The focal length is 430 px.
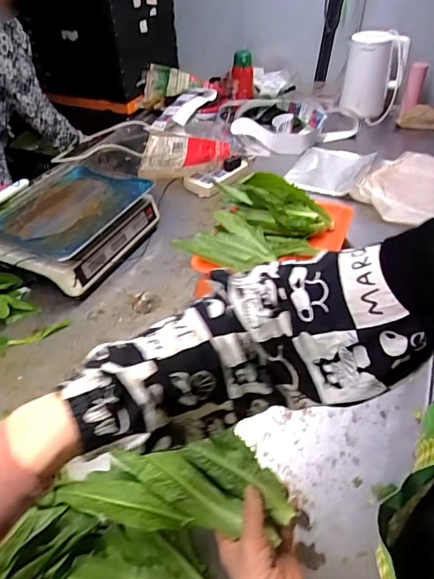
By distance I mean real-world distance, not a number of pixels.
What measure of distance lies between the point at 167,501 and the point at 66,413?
23.8 cm

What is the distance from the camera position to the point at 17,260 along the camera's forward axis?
838 mm

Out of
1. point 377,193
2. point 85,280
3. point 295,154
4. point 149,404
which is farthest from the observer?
point 295,154

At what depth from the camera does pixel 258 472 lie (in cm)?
49.8

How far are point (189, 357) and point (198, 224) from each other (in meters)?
0.744

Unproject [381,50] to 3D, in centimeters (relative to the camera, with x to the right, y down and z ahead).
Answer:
(49.4, -71.9, 130.0)

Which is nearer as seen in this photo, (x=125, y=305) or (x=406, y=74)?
(x=125, y=305)

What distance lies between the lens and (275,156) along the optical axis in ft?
4.288

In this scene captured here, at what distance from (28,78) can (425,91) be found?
120.6 cm

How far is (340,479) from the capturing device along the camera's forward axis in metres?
0.583

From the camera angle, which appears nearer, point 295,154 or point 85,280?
point 85,280

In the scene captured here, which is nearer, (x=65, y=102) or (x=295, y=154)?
(x=295, y=154)

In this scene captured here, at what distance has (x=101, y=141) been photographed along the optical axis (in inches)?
54.71

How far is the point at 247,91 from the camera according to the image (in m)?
1.534

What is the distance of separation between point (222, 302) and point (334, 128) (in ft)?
3.975

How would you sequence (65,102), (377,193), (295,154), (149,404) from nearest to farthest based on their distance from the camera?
(149,404) < (377,193) < (295,154) < (65,102)

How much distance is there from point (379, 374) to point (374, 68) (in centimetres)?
130.9

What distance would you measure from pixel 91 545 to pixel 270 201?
2.004ft

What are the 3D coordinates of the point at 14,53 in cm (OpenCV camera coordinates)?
(-52.1, -60.7, 111.2)

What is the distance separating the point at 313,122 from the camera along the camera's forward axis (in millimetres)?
1364

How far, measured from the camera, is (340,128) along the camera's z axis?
1.399 m

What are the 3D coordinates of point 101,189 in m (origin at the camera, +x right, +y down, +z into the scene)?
(-0.269, -0.231, 1.002)

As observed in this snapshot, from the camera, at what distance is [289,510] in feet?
1.552
